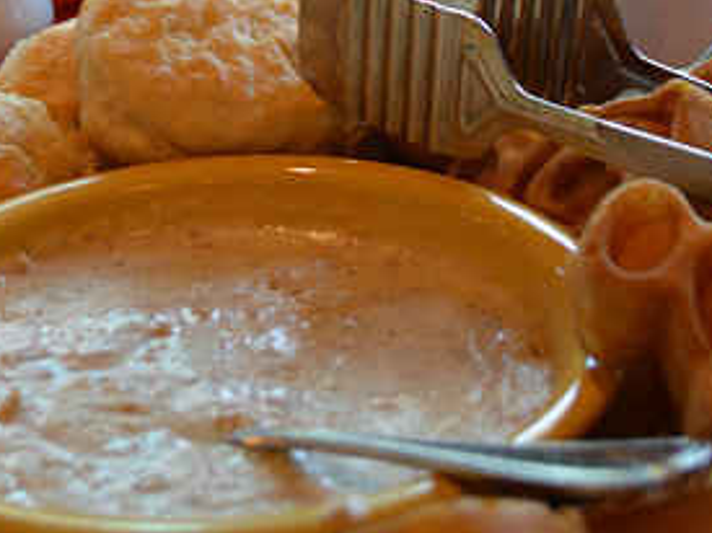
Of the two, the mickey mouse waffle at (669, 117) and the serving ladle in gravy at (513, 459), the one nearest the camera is the serving ladle in gravy.
